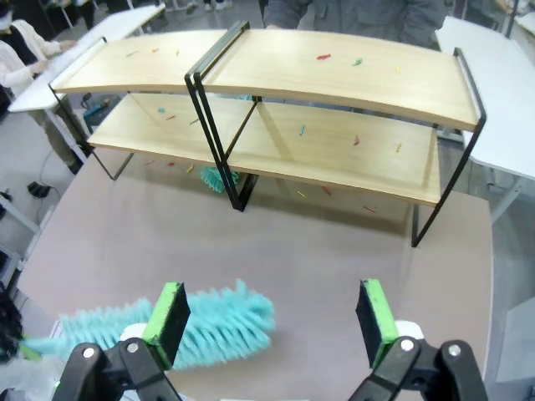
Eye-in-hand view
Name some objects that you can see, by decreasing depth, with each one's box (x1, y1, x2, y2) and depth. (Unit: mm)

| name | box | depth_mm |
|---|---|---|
| white table | [8, 4, 165, 161] | 1644 |
| white table | [436, 17, 535, 222] | 868 |
| white table | [18, 155, 492, 401] | 622 |

